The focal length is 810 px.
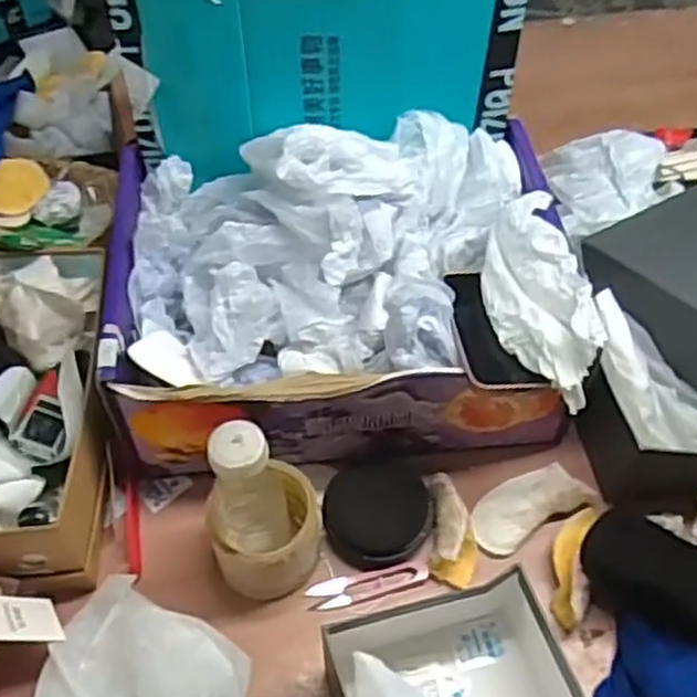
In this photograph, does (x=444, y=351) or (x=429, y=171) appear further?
(x=429, y=171)

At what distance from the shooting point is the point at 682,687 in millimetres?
594

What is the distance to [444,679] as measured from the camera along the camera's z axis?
62.5 centimetres

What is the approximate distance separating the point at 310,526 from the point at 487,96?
436 mm

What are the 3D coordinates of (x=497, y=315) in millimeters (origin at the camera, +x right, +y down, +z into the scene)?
(118, -26, 643)

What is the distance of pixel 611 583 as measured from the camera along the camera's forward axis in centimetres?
64.2

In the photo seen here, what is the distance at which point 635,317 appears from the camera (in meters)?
0.747

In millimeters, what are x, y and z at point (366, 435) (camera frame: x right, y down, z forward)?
(15, 77, 707)

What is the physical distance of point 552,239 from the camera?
2.146ft

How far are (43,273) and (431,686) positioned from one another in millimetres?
483

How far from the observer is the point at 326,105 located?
2.471 ft

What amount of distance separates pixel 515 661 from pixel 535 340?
0.252 metres

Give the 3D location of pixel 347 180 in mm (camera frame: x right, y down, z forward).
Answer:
(-1, -144, 693)

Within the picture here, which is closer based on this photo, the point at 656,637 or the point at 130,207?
the point at 656,637

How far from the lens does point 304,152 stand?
678mm

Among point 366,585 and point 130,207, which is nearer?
point 366,585

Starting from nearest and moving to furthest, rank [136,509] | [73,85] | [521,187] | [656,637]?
[656,637] → [136,509] → [521,187] → [73,85]

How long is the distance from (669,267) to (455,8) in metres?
0.291

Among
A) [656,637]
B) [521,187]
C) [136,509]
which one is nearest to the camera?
[656,637]

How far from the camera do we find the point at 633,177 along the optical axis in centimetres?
80.7

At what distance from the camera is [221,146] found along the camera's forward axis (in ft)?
2.637

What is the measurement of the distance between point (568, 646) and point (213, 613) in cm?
29.1

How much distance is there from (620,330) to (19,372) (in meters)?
0.510
